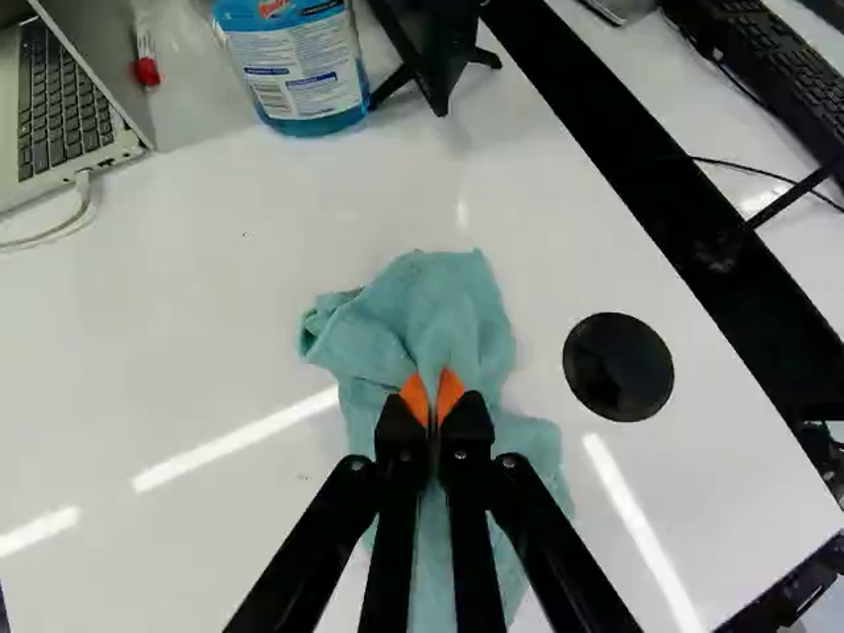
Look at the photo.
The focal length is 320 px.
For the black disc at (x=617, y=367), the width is 90mm.
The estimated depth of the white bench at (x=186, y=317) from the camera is 265mm.
